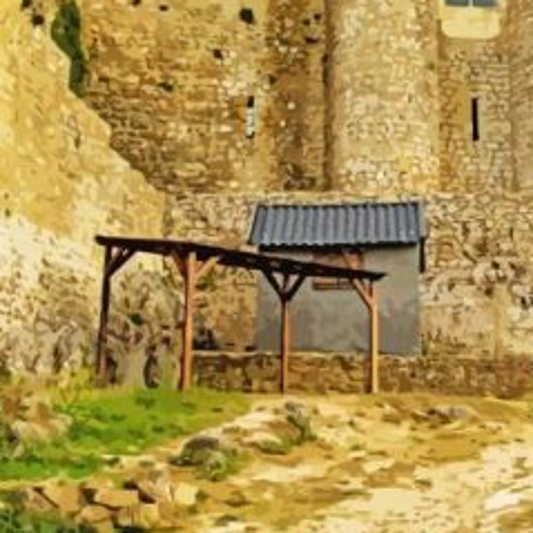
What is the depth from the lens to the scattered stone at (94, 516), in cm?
1242.2
